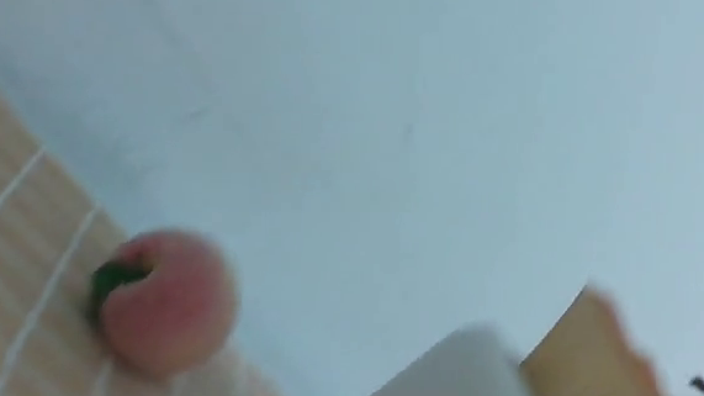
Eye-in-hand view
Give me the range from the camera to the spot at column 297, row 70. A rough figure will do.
about 69 centimeters
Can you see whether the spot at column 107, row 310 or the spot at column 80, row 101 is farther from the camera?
the spot at column 80, row 101
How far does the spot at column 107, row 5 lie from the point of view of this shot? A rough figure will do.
about 68 centimeters
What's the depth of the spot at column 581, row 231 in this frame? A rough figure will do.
about 74 centimeters
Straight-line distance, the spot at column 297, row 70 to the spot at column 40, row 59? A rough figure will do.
about 16 centimeters
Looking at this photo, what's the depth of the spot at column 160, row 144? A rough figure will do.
about 71 centimeters
